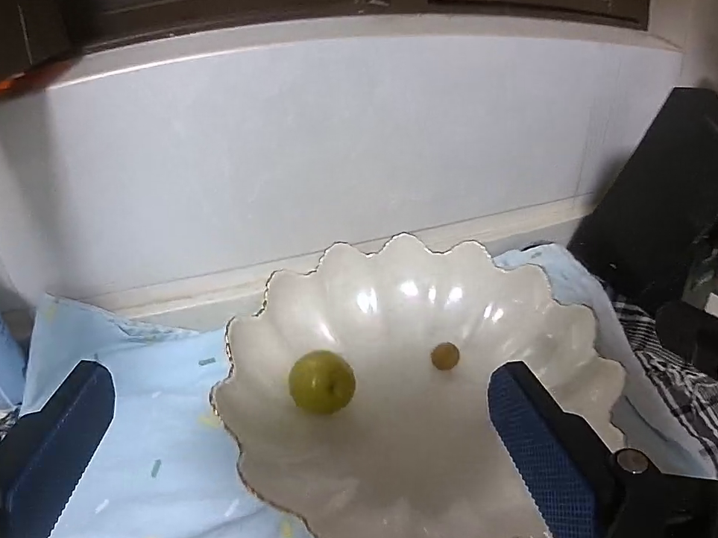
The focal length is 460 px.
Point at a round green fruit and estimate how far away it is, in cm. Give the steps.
Location: (322, 382)
Opposite edges: (306, 353), (337, 412)
Span in the image = √((337 - 306)² + (412 - 353)²) = 67 px
Actual span ≈ 4.7 cm
Depth = focal length · actual span / span in the image = 460 · 4.7 / 67 = 32.3 cm
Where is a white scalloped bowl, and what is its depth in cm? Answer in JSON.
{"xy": [382, 518], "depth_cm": 24.1}
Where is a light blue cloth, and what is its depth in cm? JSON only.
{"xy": [158, 511], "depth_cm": 26.2}
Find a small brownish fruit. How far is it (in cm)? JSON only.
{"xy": [445, 356], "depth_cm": 34.2}
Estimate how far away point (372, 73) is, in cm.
33.1
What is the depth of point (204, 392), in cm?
35.0
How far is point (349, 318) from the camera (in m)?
0.382
